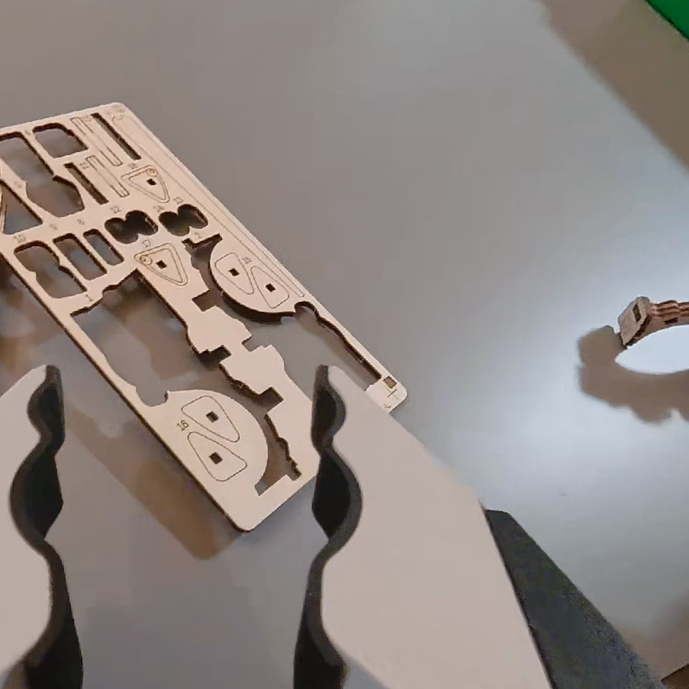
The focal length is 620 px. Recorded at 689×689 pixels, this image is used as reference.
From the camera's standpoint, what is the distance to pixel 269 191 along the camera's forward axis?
275mm

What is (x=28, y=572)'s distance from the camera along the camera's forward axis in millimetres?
69

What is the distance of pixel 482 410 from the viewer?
0.249 m

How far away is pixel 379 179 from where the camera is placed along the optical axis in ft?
1.026

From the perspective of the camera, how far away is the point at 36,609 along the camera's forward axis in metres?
0.064

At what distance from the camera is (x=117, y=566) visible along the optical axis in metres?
0.153

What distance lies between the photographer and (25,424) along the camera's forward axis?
9.7 cm

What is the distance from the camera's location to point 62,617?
0.065 meters
